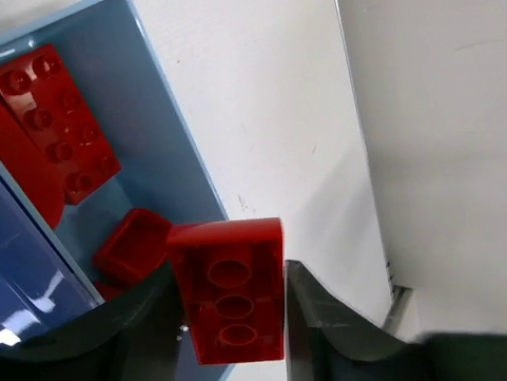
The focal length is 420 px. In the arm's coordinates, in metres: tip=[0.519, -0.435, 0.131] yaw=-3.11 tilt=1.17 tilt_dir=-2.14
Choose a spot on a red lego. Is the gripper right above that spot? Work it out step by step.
Red lego: at (229, 262)
Going straight down, the gripper lands at: (103, 253)
Offset right in the picture ~ -0.022 m, after correcting for the viewing angle (in raw pixels, the point is right of the landing spot)
Offset up in the picture ~ 0.005 m, after correcting for the viewing angle (in raw pixels, the point is below the landing spot)
Picture right, in the arm's axes = (cos(yaw), sin(yaw)) = (cos(-3.11), sin(-3.11)) = (-1.000, -0.032)
Picture up, in the arm's axes = (-sin(yaw), cos(yaw)) = (0.032, -1.000)
Move = offset right * picture right + offset up * picture up = -0.022 * (-1.000, -0.032) + 0.005 * (0.032, -1.000) = (0.022, -0.004) m
Goal = tip + move = (0.519, -0.435) + (0.022, -0.004) = (0.541, -0.439) m
Distance to move = sqrt(0.022**2 + (-0.004)**2) = 0.022 m
Lined up (within 0.02 m)? 0.022 >= 0.02, so no
